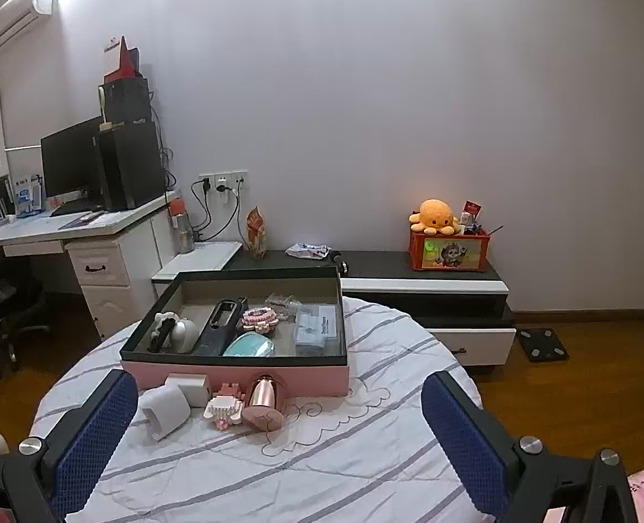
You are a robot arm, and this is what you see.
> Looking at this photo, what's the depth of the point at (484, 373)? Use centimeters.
131.3 centimeters.
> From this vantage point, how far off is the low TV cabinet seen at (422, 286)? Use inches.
The depth is 49.4 inches.
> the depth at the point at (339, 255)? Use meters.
1.480 meters.
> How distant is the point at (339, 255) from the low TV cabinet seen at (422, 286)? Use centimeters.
39.8 centimeters
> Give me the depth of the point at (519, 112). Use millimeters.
1262 millimeters.
